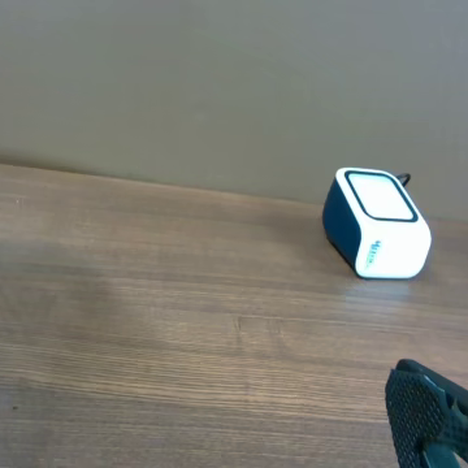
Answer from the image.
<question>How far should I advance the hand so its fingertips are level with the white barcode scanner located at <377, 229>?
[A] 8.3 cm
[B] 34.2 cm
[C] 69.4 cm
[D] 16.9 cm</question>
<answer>[B]</answer>
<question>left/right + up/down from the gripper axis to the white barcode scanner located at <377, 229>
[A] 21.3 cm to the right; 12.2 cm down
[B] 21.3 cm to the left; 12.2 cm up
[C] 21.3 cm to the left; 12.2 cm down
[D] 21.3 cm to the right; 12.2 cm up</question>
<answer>[A]</answer>
